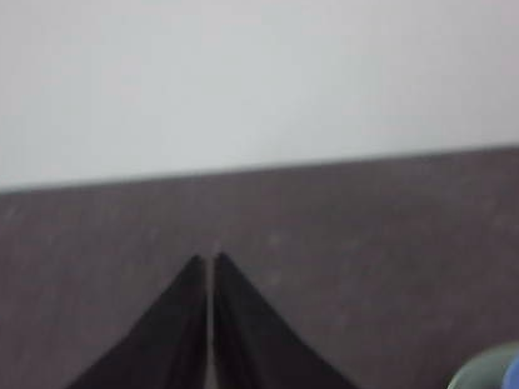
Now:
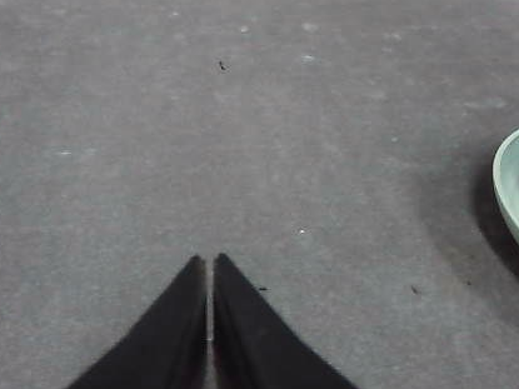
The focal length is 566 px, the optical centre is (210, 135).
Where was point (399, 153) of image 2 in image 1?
out of view
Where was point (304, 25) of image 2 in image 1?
[269, 240]
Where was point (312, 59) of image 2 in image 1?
[278, 280]
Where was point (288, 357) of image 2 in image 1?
on the gripper
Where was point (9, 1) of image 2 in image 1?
[1, 230]
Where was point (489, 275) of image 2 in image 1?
out of view
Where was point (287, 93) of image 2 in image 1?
hidden
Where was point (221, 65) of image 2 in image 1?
hidden
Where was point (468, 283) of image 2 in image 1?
out of view
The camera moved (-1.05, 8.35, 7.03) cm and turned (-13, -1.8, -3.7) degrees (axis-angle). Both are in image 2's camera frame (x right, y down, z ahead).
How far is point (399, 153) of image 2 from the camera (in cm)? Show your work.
In image 1: out of view, so can't triangulate
Depth by eye ~ 37.1 cm
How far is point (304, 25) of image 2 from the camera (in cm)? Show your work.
In image 1: (269, 240)
Lens distortion: small
With the camera's turn undone = (269, 240) rotated by (13, 1.8, 3.7) degrees = (283, 115)
Shift in y = 115 - 25 = 90 px
Pixels from centre = 115 - 135 = -20 px
Depth = (focal length * move down - pixels from centre * move ahead) / shift = (566 * 8.35 - (-20) * 7.03) / 90 = (4726.1 - (-140.6)) / 90 = 4866.7 / 90 = 54.1 cm
